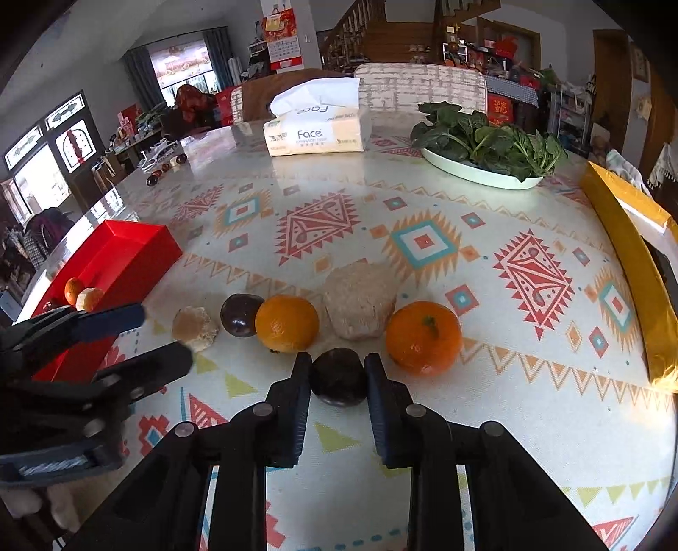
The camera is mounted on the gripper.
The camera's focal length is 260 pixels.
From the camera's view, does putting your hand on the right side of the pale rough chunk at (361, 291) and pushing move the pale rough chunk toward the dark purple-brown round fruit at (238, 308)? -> yes
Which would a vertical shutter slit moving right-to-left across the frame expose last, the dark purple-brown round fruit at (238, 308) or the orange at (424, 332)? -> the dark purple-brown round fruit
